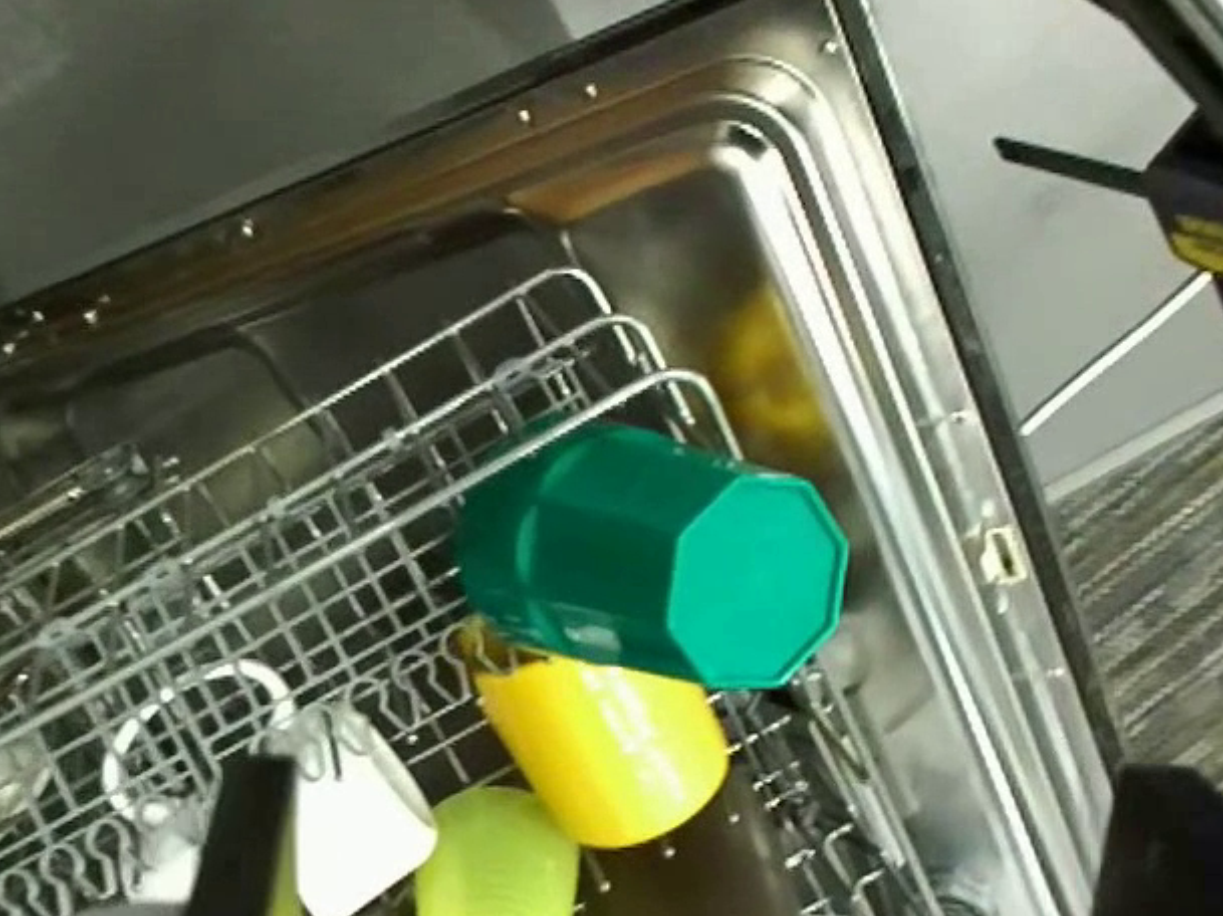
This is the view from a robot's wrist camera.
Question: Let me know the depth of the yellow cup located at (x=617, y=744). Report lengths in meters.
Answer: 0.592

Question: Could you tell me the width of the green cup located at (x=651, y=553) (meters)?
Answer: 0.070

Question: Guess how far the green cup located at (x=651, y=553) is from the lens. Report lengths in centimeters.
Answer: 43.6

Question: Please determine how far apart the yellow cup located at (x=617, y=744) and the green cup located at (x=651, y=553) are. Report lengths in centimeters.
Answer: 17.0

